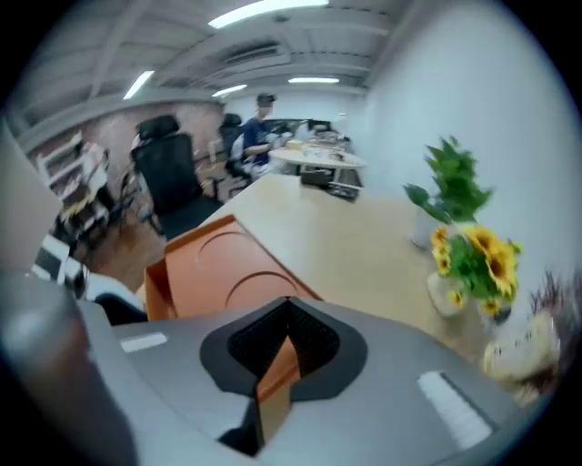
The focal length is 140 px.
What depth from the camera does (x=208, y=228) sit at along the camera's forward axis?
0.223 m

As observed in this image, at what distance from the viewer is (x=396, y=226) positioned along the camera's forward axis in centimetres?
37.0

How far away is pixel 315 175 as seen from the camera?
0.541 meters

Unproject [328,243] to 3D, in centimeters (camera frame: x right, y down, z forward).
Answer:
(9.2, 3.1, 31.3)

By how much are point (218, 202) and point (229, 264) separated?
0.985 m

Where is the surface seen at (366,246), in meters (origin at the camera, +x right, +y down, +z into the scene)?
(0.185, 0.038, 0.306)

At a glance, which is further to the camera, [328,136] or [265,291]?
[328,136]

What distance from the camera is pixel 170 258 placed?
178 millimetres

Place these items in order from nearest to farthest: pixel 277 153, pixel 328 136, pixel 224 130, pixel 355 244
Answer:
pixel 355 244, pixel 277 153, pixel 224 130, pixel 328 136

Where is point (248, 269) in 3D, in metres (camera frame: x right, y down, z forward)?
(-0.053, 0.051, 0.170)

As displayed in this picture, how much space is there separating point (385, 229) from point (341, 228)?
0.458 feet

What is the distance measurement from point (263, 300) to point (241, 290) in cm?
2.8

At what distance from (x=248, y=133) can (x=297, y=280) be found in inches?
71.69

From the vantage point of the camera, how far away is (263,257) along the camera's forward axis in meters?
0.186

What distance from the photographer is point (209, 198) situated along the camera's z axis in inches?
41.15

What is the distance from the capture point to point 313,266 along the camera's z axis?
264 millimetres

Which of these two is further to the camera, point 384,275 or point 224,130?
point 224,130

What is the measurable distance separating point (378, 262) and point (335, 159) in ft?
3.583

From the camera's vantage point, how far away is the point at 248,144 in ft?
4.836

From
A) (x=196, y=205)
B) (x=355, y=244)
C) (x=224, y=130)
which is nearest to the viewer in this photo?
(x=355, y=244)

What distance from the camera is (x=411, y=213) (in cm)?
43.4

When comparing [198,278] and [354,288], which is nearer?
[198,278]
